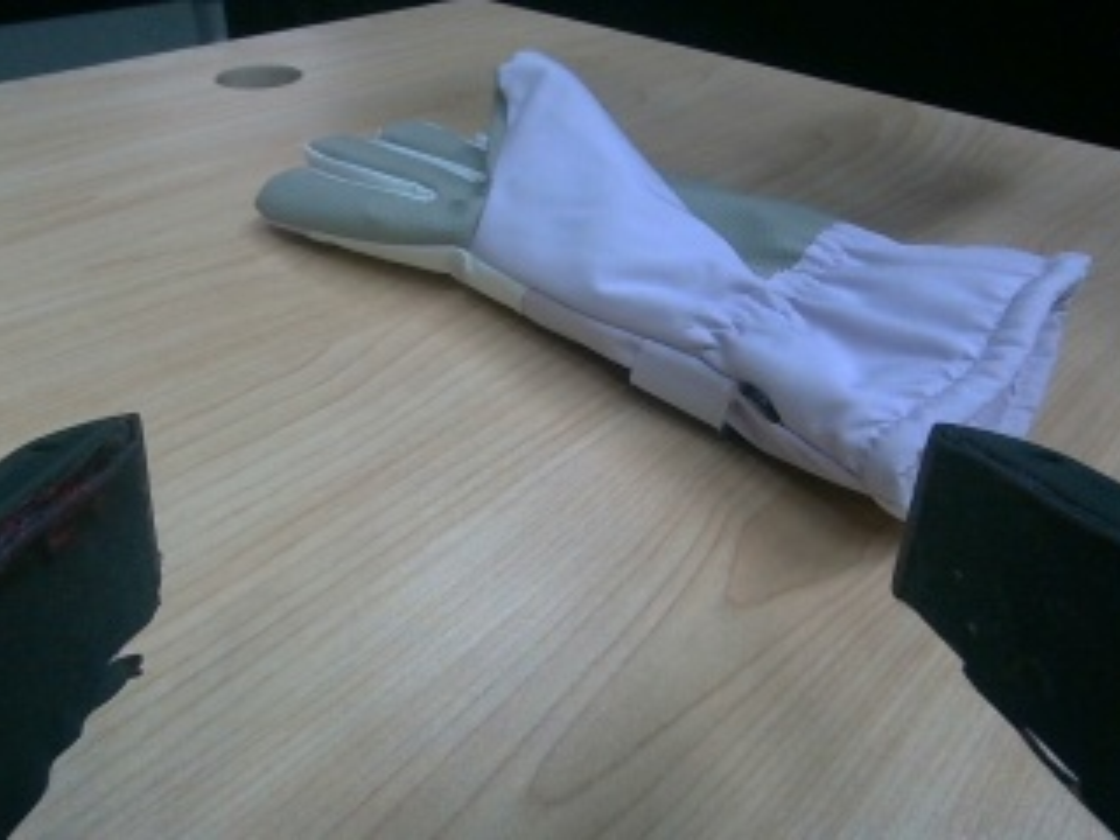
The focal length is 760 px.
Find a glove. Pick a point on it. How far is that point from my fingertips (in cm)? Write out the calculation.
Where the fingertips would meet: pixel (524, 463), depth ~ 11.2 cm
Glove: pixel (827, 337), depth ~ 17.8 cm
Forward = object depth - fingertip depth = 17.8 - 11.2 = 6.6 cm
Right of the fingertips ~ 7.8 cm
Down from the fingertips ~ -2.6 cm
Total distance = sqrt(forward**2 + right**2 + down**2) = sqrt(6.6**2 + 7.8**2 + (-2.6)**2) = 10.5 cm
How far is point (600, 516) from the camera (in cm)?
17.4
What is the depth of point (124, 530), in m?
0.084
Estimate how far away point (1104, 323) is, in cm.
24.2
